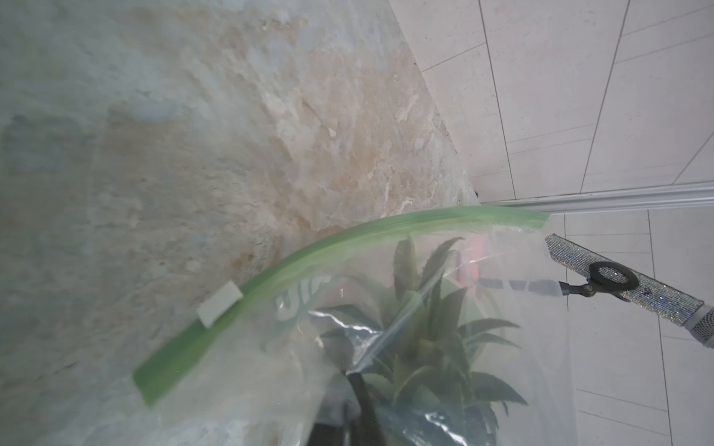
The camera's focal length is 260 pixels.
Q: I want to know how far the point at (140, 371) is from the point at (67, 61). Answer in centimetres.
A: About 9.3 cm.
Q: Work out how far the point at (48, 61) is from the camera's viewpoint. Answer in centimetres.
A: About 7.1 cm.
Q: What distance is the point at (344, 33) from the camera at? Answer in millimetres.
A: About 193 mm.
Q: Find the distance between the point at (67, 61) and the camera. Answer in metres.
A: About 0.074 m.
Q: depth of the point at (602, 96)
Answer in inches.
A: About 14.3 in.
